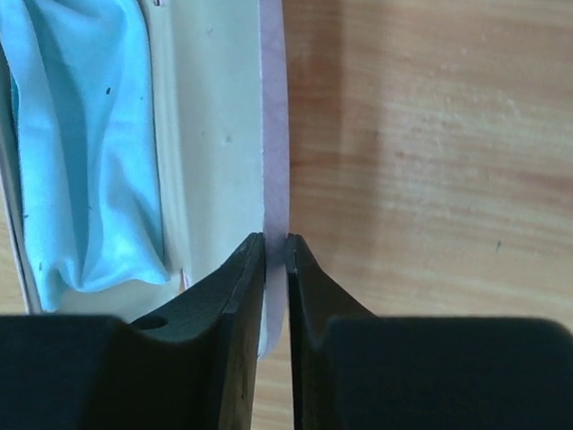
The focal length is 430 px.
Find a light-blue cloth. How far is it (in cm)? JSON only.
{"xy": [71, 30], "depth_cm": 16.3}
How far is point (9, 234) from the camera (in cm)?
21.3
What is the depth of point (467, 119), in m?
0.17
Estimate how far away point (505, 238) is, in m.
0.18
